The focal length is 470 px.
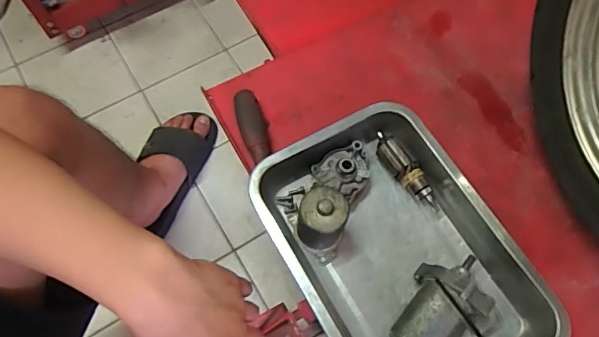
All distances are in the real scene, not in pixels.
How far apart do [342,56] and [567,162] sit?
296 millimetres

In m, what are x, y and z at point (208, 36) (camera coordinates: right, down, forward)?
(-0.206, -0.297, 1.064)

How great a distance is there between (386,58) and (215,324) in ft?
1.352

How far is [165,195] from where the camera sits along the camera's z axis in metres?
0.804

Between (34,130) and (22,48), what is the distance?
800 millimetres

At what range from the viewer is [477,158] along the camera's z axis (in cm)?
56.1

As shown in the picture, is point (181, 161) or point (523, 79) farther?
point (181, 161)

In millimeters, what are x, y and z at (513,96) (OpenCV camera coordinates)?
(272, -92, 598)

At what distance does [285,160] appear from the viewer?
520 millimetres

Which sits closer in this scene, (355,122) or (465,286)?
(465,286)

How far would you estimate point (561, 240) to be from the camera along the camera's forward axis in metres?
0.529

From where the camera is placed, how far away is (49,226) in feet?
1.056

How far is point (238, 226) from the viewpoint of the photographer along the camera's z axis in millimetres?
876

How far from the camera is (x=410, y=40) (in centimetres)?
63.4

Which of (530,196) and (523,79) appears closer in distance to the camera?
(530,196)

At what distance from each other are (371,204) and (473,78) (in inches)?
8.78

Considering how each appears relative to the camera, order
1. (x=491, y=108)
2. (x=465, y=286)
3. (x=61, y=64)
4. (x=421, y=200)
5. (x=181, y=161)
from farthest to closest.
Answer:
(x=61, y=64) > (x=181, y=161) > (x=491, y=108) > (x=421, y=200) > (x=465, y=286)

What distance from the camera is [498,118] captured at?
58.6cm

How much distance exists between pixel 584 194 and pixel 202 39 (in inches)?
32.65

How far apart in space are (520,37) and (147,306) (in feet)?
1.878

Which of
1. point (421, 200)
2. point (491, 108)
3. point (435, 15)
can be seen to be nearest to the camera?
point (421, 200)

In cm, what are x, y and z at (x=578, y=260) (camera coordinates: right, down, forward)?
(30.8, 10.1, 51.9)

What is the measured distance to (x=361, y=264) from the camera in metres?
0.513
